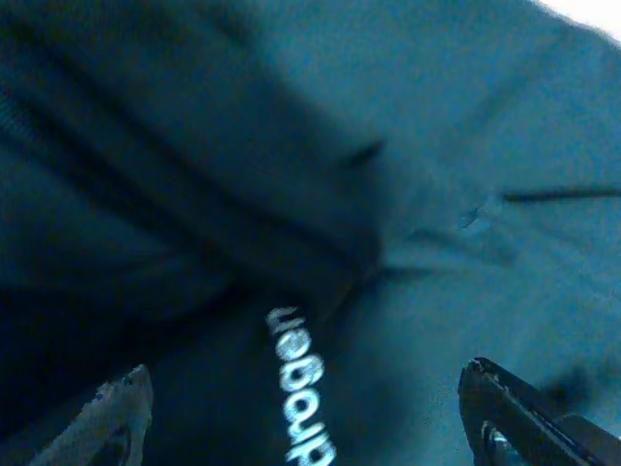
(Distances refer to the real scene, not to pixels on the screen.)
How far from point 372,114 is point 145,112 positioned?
0.09 metres

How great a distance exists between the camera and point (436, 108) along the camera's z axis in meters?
0.19

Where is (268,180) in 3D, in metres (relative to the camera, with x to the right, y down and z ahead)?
(-0.014, -0.017, 0.142)

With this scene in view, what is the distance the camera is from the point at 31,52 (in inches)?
4.39

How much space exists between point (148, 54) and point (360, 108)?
3.18 inches

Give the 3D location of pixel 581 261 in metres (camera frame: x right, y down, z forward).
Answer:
(0.142, 0.015, 0.222)

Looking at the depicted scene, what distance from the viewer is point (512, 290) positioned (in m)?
0.19

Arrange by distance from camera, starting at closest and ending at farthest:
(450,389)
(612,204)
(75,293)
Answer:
1. (75,293)
2. (450,389)
3. (612,204)

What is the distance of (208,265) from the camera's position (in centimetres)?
12.6

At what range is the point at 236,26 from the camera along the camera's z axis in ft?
0.48

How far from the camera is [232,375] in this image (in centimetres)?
12.4

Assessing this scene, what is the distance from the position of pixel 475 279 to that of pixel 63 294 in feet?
0.50

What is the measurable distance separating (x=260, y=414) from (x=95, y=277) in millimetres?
62

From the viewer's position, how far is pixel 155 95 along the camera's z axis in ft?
0.42

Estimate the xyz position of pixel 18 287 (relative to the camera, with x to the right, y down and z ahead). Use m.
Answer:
(-0.072, 0.014, 0.103)

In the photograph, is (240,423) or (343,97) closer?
(240,423)

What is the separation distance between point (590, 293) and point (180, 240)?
0.22 metres

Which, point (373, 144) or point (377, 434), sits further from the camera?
point (373, 144)

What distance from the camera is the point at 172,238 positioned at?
122mm

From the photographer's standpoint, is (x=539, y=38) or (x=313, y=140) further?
(x=539, y=38)

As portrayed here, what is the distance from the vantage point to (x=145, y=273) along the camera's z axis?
0.385 ft

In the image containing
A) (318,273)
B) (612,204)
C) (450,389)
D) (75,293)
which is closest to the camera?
(75,293)

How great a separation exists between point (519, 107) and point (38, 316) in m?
0.23
